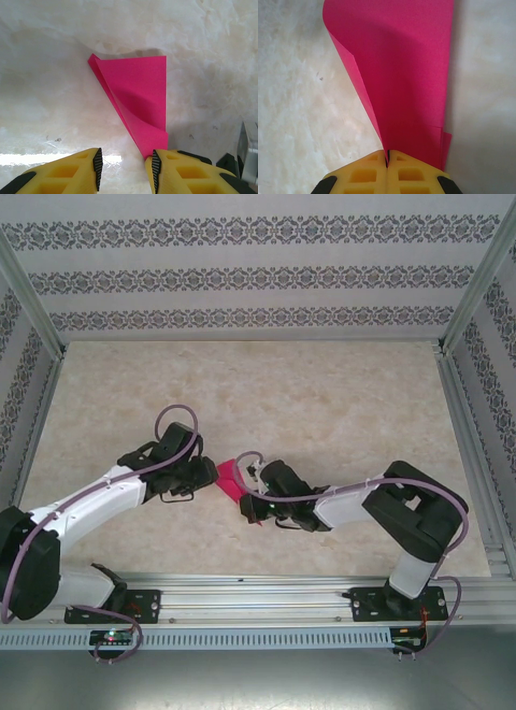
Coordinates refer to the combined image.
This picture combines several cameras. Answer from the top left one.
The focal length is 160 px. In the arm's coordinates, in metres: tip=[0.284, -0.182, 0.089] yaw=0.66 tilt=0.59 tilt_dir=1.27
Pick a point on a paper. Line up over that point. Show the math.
Paper: at (141, 93)
Spot straight below the gripper: (90, 123)
Gap right in the image ≈ 0.055 m
Gap up in the image ≈ 0.030 m
Image right, in the arm's axes = (cos(yaw), sin(yaw)) = (cos(0.66), sin(0.66)) = (0.790, 0.613)
Image up, in the arm's axes = (-sin(yaw), cos(yaw)) = (-0.613, 0.790)
Move = gap right × image right + gap up × image up = 0.055 × (0.790, 0.613) + 0.030 × (-0.613, 0.790) = (0.025, 0.057) m
Target = tip + move = (0.284, -0.182) + (0.025, 0.057) = (0.309, -0.125) m
Distance to move = √(0.025² + 0.057²) = 0.062 m
Lined up already (within 0.02 m)? 0.062 ≥ 0.02, so no
